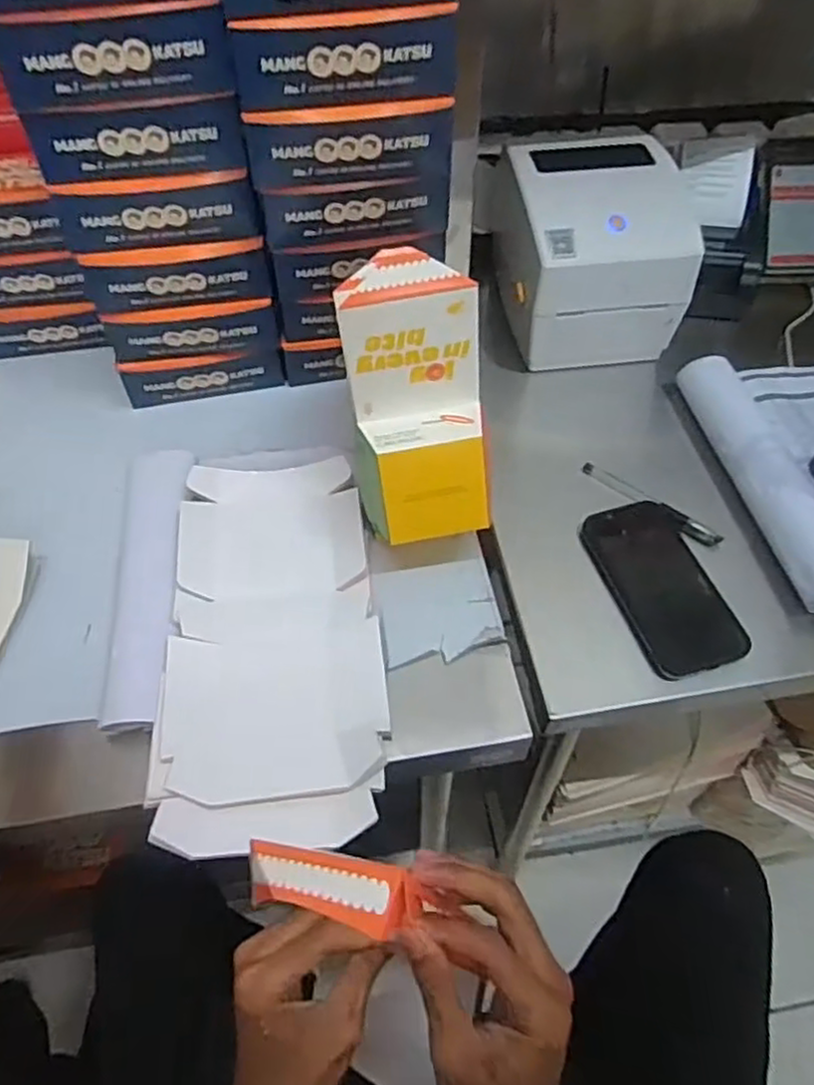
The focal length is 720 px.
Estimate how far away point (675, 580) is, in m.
0.630
